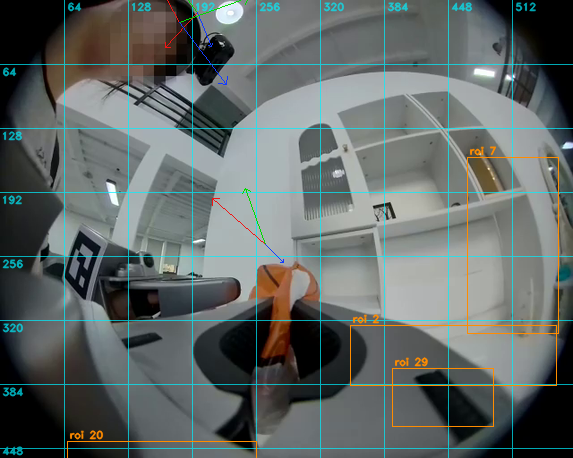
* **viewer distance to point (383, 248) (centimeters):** 53.2
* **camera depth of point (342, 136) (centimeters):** 50.2
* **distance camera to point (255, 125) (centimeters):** 165.4
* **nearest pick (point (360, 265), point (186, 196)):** point (360, 265)
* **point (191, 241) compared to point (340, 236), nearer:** point (340, 236)
